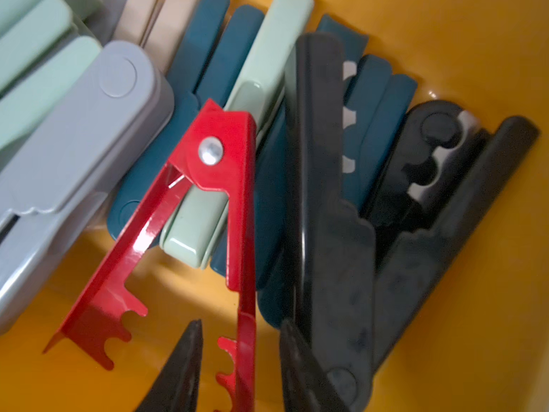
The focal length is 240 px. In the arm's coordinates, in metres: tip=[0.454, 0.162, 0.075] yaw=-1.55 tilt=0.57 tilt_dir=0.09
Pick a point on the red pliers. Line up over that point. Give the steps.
Red pliers: pixel (220, 162)
Spot straight below the gripper: (243, 333)
Offset right in the picture ≈ -0.009 m
Offset up in the picture ≈ 0.062 m
Picture right, in the arm's axes = (cos(yaw), sin(yaw)) = (cos(-1.55), sin(-1.55)) = (0.021, -1.000)
Picture up, in the arm's axes = (-sin(yaw), cos(yaw)) = (1.000, 0.021)
Move = offset right × picture right + offset up × picture up = -0.009 × (0.021, -1.000) + 0.062 × (1.000, 0.021) = (0.062, 0.010) m
Goal = tip + move = (0.454, 0.162) + (0.062, 0.010) = (0.516, 0.172) m
Distance to move = √(0.062² + 0.010²) = 0.063 m
Lined up before the move (within 0.02 m)? 0.063 ≥ 0.02, so no
